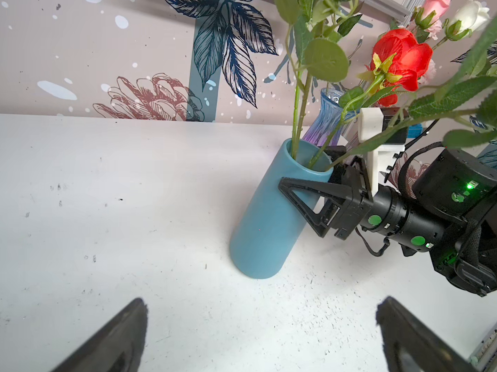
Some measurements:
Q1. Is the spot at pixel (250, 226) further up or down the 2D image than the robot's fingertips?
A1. Up.

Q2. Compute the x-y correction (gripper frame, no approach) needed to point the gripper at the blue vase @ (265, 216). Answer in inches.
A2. 0.3 inches right, 4.3 inches down.

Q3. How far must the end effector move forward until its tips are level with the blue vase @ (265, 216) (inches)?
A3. Around 8.1 inches.

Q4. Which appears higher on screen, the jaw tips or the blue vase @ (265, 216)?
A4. The blue vase @ (265, 216).

